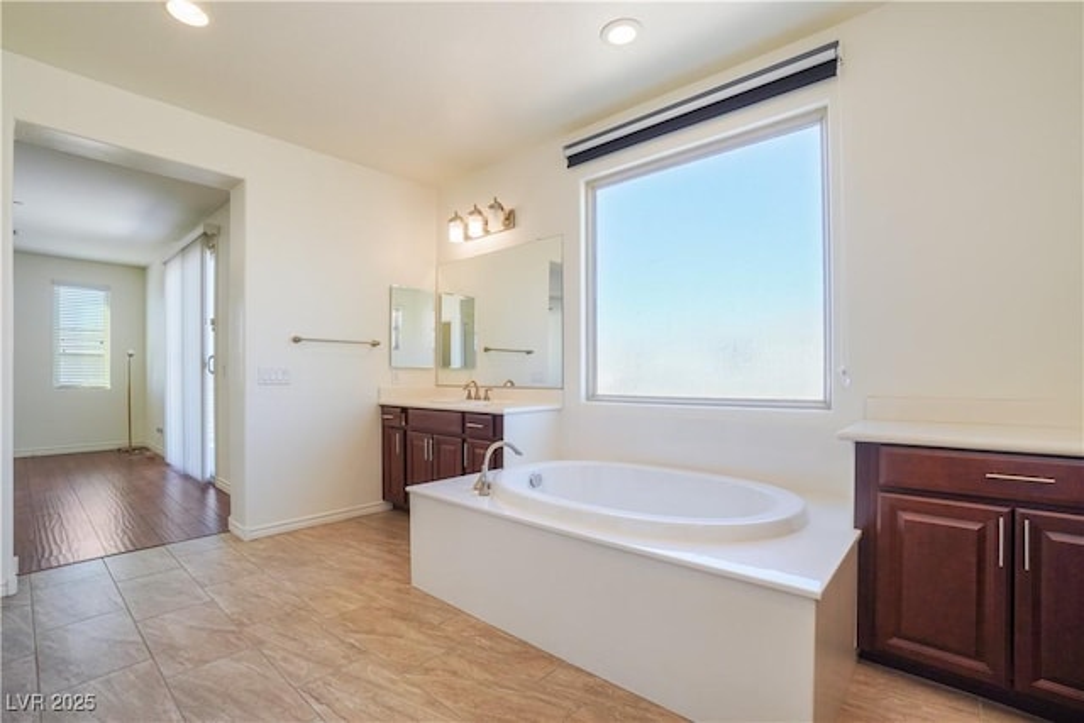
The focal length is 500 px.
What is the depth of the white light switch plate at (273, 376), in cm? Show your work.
Opposite edges: (256, 376), (290, 376)
Real size: about 21.7 cm
Apparent size = 290 - 256 = 34 px
Depth = focal length * real size / apparent size = 500 * 21.7 / 34 = 319.1 cm
